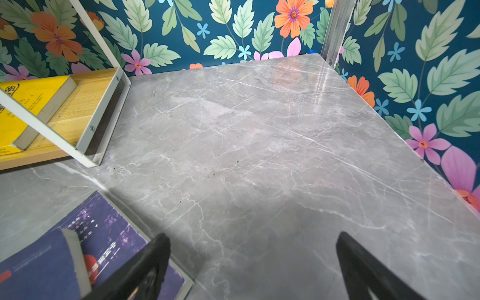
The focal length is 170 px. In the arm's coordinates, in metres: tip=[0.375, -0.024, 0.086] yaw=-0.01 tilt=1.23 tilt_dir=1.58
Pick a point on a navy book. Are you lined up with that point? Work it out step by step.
Navy book: at (110, 238)
Spot straight below the gripper: (254, 268)
Gap right in the image: about -0.126 m
Gap up in the image: about 0.020 m
Image right, in the arm's axes = (cos(yaw), sin(yaw)) = (cos(-0.01), sin(-0.01)) = (1.000, -0.010)
Image up, in the arm's axes = (-sin(yaw), cos(yaw)) = (0.010, 1.000)
Move = gap right * image right + gap up * image up = -0.126 * (1.000, -0.010) + 0.020 * (0.010, 1.000) = (-0.126, 0.021) m
Target = tip + move = (0.375, -0.024) + (-0.126, 0.021) = (0.249, -0.003) m
Distance to move = sqrt((-0.126)^2 + 0.021^2) = 0.128 m
Lined up (within 0.02 m)? 0.128 >= 0.02, so no
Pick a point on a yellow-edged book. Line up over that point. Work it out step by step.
Yellow-edged book: at (55, 91)
Spot straight below the gripper: (254, 268)
Gap right in the image: about -0.280 m
Gap up in the image: about 0.193 m
Image right, in the arm's axes = (cos(yaw), sin(yaw)) = (cos(-0.01), sin(-0.01)) = (1.000, -0.010)
Image up, in the arm's axes = (-sin(yaw), cos(yaw)) = (0.010, 1.000)
Move = gap right * image right + gap up * image up = -0.280 * (1.000, -0.010) + 0.193 * (0.010, 1.000) = (-0.278, 0.196) m
Target = tip + move = (0.375, -0.024) + (-0.278, 0.196) = (0.097, 0.172) m
Distance to move = sqrt((-0.278)^2 + 0.196^2) = 0.340 m
Lined up before moving (within 0.02 m)? 0.340 >= 0.02, so no
